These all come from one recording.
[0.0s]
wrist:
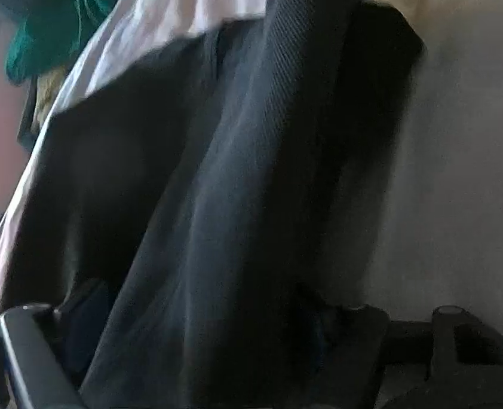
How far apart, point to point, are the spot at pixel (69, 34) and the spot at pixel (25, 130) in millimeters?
approx. 357 millimetres
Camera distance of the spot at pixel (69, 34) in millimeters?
approx. 1236 millimetres
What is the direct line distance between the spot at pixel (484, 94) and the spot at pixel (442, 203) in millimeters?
approx. 38 millimetres
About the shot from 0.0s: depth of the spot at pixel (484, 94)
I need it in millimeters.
approx. 125 millimetres
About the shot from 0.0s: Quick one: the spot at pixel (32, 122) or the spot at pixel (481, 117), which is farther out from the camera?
the spot at pixel (32, 122)
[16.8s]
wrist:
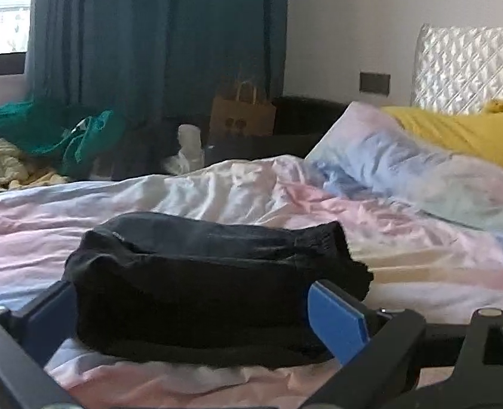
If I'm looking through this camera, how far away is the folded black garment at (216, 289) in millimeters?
approx. 412 millimetres
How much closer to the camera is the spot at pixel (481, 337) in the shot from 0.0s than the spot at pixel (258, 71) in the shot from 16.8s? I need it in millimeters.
2254 millimetres
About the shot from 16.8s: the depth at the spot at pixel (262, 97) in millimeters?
approx. 2026 millimetres
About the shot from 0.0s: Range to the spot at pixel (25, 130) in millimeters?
approx. 1330 millimetres
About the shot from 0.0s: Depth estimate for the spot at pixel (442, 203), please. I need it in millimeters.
approx. 124 millimetres
